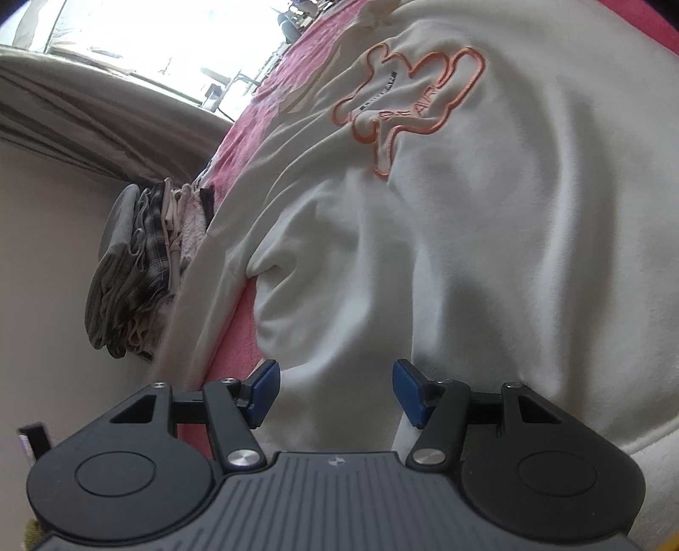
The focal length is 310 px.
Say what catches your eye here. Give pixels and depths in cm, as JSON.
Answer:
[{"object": "white sweatshirt", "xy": [467, 254], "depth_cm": 14.2}]

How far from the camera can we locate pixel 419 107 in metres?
0.191

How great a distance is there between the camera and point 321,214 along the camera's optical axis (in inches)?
9.25

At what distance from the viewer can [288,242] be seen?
9.67 inches

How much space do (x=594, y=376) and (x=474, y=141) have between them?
0.133m

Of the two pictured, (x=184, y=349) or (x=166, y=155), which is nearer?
(x=184, y=349)

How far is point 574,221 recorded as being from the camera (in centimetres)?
10.4

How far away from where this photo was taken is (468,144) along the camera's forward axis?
154 mm

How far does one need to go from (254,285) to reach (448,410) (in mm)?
279

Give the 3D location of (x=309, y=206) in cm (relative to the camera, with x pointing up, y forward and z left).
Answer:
(6.7, 24.3, 2.1)

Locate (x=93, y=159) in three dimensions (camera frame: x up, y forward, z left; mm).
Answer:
(699, 1196, 1278)

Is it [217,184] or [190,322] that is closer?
[190,322]

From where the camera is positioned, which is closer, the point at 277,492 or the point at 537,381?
the point at 277,492

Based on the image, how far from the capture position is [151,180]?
1368 millimetres

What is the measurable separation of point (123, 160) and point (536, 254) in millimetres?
1742

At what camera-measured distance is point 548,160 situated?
11.7 cm

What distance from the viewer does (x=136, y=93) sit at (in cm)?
107.4

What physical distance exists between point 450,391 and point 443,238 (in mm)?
89
